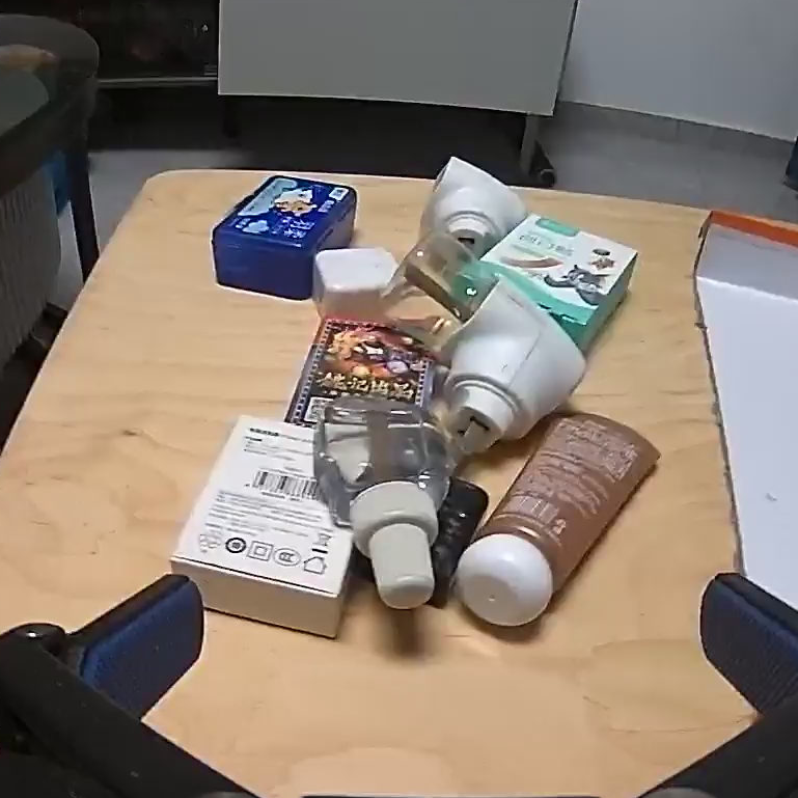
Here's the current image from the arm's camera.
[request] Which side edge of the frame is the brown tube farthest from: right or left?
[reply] Left.
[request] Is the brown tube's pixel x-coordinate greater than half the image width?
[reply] Yes.
